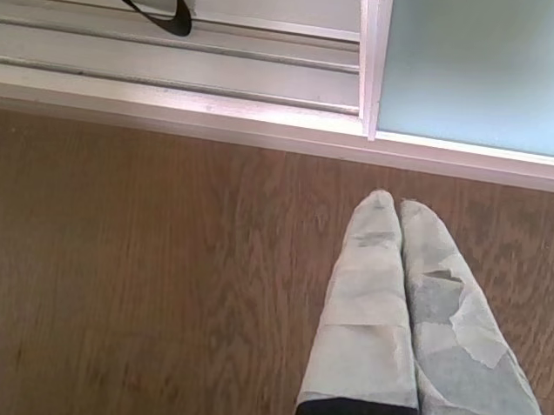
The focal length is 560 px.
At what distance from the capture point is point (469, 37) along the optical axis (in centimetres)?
30.4

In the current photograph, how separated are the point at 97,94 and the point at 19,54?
87 millimetres

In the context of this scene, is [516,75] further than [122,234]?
No

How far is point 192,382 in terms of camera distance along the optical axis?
595 millimetres

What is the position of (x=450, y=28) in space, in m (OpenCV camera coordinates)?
(0.093, -0.096, 0.296)

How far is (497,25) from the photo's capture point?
0.936 ft

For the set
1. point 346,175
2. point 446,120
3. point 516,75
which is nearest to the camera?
point 516,75

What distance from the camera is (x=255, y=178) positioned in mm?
616

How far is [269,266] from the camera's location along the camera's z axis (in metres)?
0.601

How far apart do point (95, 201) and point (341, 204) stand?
266mm

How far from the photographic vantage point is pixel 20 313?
62.7 cm

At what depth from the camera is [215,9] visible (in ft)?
1.853

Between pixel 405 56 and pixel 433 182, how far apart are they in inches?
10.72

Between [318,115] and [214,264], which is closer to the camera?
[318,115]

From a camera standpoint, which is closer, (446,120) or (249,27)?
(446,120)

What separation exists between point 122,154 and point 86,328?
191mm

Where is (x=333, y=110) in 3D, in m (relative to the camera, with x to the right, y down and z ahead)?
(0.056, -0.094, 0.545)

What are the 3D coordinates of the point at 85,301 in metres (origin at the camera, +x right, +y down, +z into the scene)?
(-0.203, 0.102, 0.620)

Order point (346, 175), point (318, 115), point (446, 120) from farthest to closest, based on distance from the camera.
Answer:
point (346, 175)
point (318, 115)
point (446, 120)

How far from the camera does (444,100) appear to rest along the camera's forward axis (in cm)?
40.3

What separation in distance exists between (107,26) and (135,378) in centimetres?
35.9

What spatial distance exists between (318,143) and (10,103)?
13.23 inches

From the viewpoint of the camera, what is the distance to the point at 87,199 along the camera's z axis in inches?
24.99
